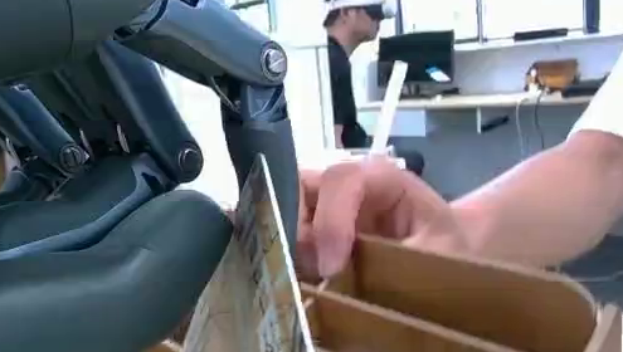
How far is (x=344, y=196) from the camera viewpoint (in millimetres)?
237

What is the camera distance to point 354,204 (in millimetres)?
238

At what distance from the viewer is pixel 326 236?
9.03 inches

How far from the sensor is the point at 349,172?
0.802ft

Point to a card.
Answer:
(247,343)

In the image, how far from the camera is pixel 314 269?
0.765ft
